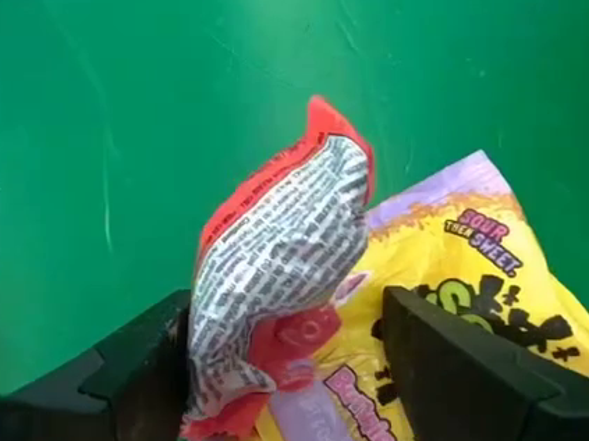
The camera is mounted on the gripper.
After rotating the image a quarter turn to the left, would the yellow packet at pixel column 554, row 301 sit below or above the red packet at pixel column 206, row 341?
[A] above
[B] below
[A] above
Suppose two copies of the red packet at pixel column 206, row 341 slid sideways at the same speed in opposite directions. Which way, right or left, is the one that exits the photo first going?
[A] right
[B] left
[B] left
